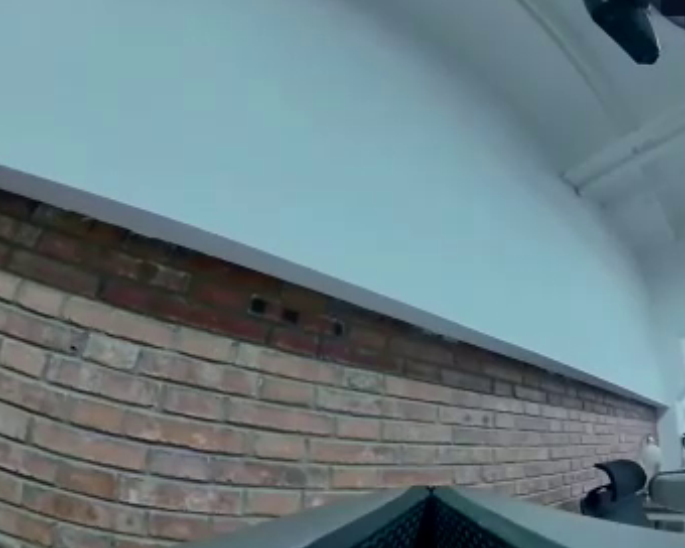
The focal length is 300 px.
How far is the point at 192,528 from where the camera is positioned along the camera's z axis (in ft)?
1.540

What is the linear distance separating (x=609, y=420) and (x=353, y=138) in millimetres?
2026

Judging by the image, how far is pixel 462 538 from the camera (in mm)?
64

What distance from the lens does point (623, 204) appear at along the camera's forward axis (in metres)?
2.150

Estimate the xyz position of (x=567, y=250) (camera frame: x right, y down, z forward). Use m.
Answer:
(1.180, -0.176, 1.355)

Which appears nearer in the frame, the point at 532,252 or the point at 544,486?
the point at 544,486

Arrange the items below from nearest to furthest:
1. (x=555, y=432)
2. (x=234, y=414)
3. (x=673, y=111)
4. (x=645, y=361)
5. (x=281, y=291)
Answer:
(x=234, y=414) < (x=281, y=291) < (x=555, y=432) < (x=673, y=111) < (x=645, y=361)

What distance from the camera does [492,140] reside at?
1.385m

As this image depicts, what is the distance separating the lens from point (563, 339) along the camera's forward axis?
1.016 metres

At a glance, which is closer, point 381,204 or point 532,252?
point 381,204

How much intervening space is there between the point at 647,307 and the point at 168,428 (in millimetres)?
3683

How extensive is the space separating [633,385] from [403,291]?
186.2 centimetres

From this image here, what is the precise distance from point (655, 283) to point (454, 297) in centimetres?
339.8

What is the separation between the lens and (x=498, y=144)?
1.403m

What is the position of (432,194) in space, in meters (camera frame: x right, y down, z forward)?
(0.277, -0.266, 0.964)

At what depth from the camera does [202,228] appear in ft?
1.998

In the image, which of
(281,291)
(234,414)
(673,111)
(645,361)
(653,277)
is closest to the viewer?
(234,414)

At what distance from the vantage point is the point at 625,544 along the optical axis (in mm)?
33

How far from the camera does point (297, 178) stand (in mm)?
755

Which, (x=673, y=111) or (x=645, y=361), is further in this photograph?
(x=645, y=361)

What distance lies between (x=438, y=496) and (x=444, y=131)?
4.351 ft

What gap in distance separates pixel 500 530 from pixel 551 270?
1436 mm

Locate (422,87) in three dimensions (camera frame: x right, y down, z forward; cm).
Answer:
(29.6, -82.7, 124.7)
